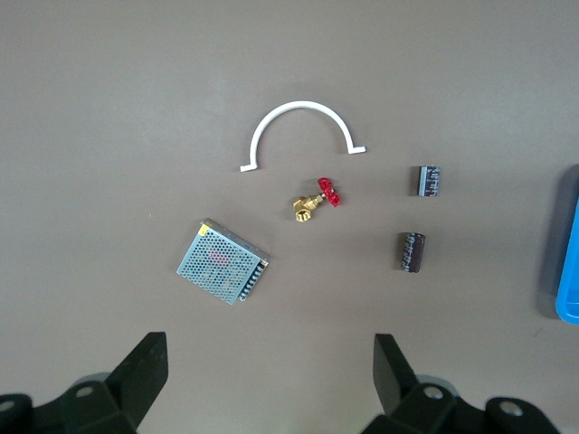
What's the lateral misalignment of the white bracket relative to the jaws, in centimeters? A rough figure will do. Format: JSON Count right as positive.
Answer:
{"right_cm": 2}
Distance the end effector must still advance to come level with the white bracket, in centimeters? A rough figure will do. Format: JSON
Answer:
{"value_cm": 39}
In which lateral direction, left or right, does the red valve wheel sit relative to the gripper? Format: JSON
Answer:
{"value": "right"}
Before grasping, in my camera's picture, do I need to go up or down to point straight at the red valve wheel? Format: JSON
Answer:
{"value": "up"}
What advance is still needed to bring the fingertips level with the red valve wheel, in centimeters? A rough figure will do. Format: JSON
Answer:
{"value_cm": 38}
